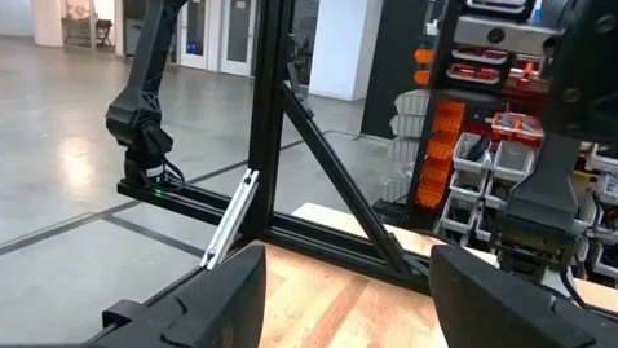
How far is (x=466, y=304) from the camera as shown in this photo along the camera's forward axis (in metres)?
0.086

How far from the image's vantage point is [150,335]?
0.060 meters

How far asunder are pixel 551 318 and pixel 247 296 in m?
0.054

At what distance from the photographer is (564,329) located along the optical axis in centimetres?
6.3

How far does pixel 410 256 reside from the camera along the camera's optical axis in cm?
55.8

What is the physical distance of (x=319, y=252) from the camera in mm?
579

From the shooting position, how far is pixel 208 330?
0.208ft

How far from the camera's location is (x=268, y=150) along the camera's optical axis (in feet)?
1.877

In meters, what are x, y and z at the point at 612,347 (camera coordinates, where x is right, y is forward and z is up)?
(0.042, 0.057, -0.024)

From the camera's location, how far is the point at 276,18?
530 millimetres

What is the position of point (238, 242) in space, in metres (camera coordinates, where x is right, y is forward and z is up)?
(-0.101, 0.597, -0.099)

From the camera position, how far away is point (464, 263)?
0.092 m

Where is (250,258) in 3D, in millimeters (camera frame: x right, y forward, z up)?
(-13, 94, -19)

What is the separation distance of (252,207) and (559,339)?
0.541 meters
